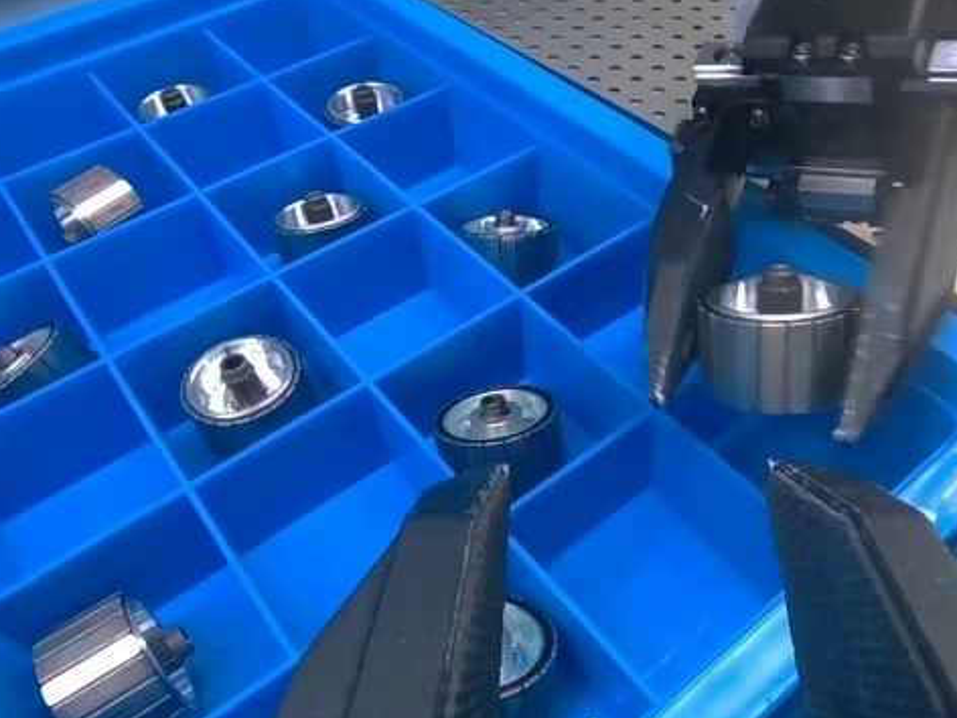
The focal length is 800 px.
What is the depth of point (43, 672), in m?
0.17
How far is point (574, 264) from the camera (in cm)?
24.1
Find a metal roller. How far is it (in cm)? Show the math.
Position in the image: (777, 339)
Edge pixels: (698, 339), (852, 339)
Size in the image = 852 - 698 = 154 px
Physical size ~ 3.2 cm
Depth = focal length * physical size / size in the image = 800 * 3.2 / 154 = 16.6 cm
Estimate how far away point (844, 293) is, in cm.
16.6
